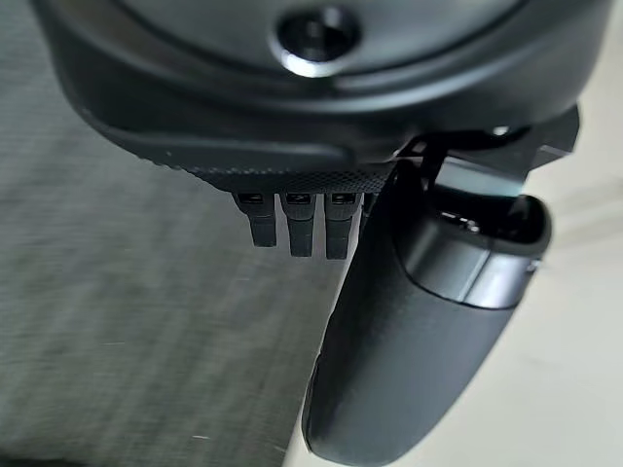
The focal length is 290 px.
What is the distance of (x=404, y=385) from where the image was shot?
0.237 feet

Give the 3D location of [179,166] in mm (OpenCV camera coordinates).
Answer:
(-32, -18, 66)

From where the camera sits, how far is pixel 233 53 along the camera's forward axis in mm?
43

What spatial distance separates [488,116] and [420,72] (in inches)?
0.61

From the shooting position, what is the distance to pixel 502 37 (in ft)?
0.13

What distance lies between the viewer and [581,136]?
1.380 ft

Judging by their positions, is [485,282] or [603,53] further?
[603,53]

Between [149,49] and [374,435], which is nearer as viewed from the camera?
[149,49]

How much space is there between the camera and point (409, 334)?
64 mm

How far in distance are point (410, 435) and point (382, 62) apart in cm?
9.1

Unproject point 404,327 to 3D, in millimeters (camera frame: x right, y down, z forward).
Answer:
(17, 17, 63)

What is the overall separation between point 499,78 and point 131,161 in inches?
27.33

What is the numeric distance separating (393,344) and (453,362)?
1.4cm

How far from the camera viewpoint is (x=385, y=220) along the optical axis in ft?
0.20

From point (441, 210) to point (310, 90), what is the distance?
0.03 metres

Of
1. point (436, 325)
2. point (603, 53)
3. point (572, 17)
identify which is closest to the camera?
point (572, 17)

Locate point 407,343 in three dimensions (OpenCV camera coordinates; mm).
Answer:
(18, 22, 65)

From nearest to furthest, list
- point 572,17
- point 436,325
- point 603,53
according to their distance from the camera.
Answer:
point 572,17, point 436,325, point 603,53

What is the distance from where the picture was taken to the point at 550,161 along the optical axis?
0.06m

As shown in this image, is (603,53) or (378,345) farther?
(603,53)

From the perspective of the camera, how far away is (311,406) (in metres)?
0.09

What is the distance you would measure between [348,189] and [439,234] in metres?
0.05

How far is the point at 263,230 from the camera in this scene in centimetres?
15.9
